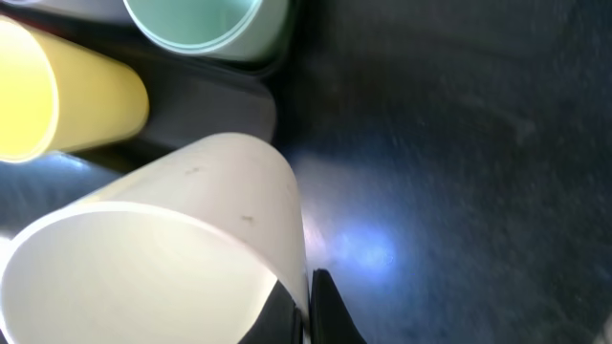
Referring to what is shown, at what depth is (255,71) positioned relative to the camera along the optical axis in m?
0.225

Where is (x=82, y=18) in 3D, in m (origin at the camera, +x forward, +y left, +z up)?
(0.241, 0.172, 0.122)

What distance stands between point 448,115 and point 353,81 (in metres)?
0.067

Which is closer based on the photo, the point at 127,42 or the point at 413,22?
the point at 413,22

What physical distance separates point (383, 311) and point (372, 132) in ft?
0.447

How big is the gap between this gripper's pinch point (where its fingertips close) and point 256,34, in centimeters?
13.8

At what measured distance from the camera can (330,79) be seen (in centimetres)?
21.6

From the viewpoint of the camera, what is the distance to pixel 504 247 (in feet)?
0.706

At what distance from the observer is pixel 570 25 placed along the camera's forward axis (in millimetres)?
185

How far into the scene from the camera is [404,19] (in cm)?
20.1

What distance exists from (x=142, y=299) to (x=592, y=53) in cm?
26.3

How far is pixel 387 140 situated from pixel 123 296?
0.178 meters

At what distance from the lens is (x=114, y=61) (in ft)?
0.735

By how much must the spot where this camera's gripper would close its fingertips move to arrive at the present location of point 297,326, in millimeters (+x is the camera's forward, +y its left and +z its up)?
(-26, 2, 0)

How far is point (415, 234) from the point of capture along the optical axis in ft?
0.738

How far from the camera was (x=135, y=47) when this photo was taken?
0.780 ft

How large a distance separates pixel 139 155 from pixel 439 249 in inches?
9.53

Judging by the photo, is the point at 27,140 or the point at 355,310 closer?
the point at 27,140

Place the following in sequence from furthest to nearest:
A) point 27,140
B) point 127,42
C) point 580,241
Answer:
1. point 127,42
2. point 580,241
3. point 27,140

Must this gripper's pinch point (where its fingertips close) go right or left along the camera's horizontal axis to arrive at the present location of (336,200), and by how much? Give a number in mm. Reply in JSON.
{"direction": "right", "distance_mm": 23}

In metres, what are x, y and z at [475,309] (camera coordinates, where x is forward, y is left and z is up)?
(0.226, -0.124, -0.098)

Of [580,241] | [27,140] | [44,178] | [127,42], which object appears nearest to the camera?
[27,140]

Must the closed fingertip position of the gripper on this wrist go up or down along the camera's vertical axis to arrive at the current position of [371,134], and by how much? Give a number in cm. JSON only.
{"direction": "up", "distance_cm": 6.3}

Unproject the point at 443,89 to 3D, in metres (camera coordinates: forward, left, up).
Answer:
(0.205, -0.091, 0.056)

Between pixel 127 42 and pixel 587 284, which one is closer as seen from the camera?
pixel 587 284

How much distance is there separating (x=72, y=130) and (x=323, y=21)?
17.0 centimetres

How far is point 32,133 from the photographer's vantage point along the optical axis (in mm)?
187
